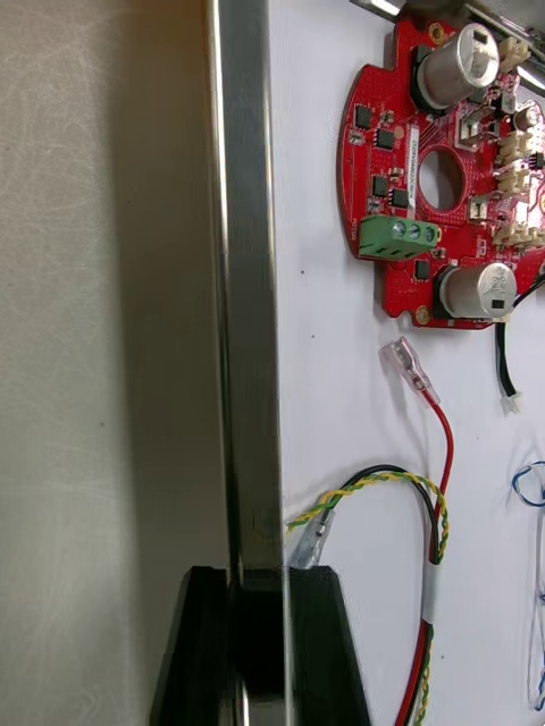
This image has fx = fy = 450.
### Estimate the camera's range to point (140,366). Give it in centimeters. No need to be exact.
Approximately 12 cm.

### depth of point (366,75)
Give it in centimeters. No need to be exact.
The camera is 14 cm from point (366,75).

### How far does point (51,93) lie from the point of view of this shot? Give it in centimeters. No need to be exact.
I'd estimate 10 cm.

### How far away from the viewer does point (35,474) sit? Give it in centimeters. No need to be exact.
It's about 11 cm away.

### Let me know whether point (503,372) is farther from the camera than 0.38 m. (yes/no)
No

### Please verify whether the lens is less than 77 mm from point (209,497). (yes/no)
No

